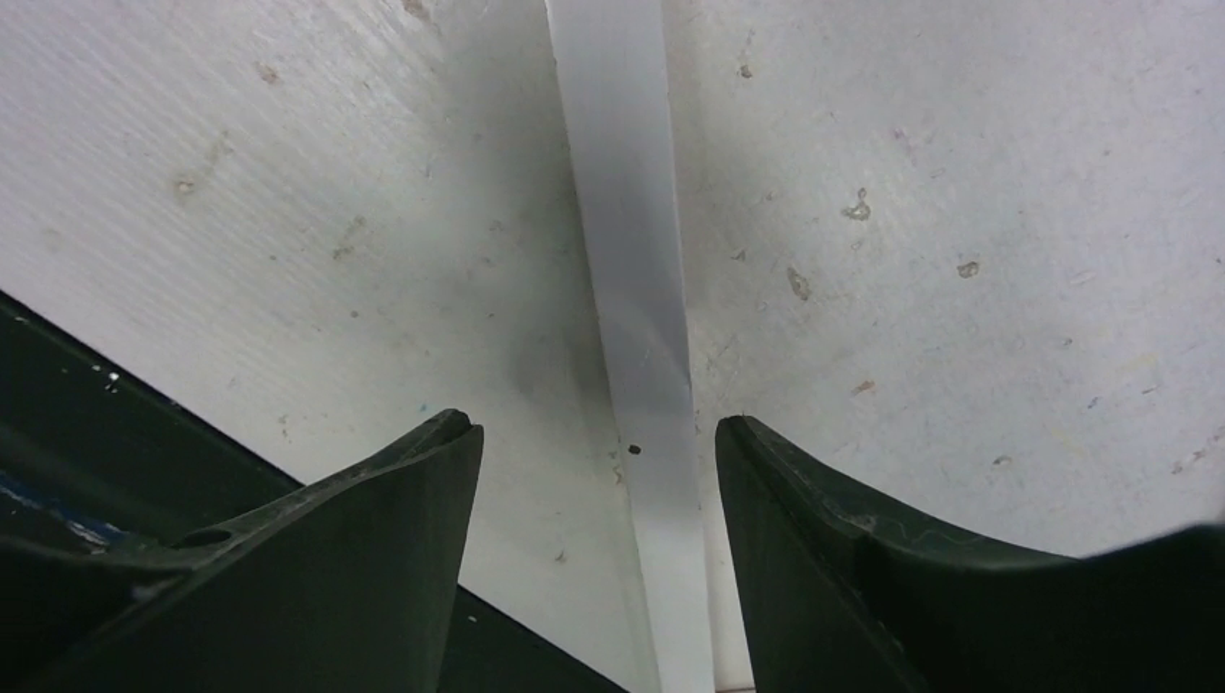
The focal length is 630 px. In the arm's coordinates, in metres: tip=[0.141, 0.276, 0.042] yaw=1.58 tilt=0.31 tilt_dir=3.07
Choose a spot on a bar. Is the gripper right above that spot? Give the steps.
Bar: pixel (637, 289)
Going straight down, the gripper lands at: (593, 354)
Gap right in the image ~ 0.011 m
Gap up in the image ~ 0.022 m
Image right, in the arm's axes = (cos(yaw), sin(yaw)) = (cos(1.58), sin(1.58)) = (-0.009, 1.000)
Image up, in the arm's axes = (-sin(yaw), cos(yaw)) = (-1.000, -0.009)
Move = gap right * image right + gap up * image up = 0.011 * (-0.009, 1.000) + 0.022 * (-1.000, -0.009) = (-0.022, 0.011) m
New position = tip + move = (0.141, 0.276) + (-0.022, 0.011) = (0.119, 0.287) m
Distance to move = sqrt((-0.022)**2 + 0.011**2) = 0.025 m
Lined up (within 0.02 m)? 0.025 >= 0.02, so no
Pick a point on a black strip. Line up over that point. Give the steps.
Black strip: pixel (87, 435)
Going straight down, the gripper lands at: (593, 354)
Gap right in the image ~ -0.149 m
Gap up in the image ~ -0.025 m
Image right, in the arm's axes = (cos(yaw), sin(yaw)) = (cos(1.58), sin(1.58)) = (-0.009, 1.000)
Image up, in the arm's axes = (-sin(yaw), cos(yaw)) = (-1.000, -0.009)
Move = gap right * image right + gap up * image up = -0.149 * (-0.009, 1.000) + (-0.025) * (-1.000, -0.009) = (0.026, -0.149) m
New position = tip + move = (0.141, 0.276) + (0.026, -0.149) = (0.167, 0.127) m
Distance to move = sqrt(0.026**2 + (-0.149)**2) = 0.151 m
Lined up before the move (within 0.02 m)? 0.151 >= 0.02, so no
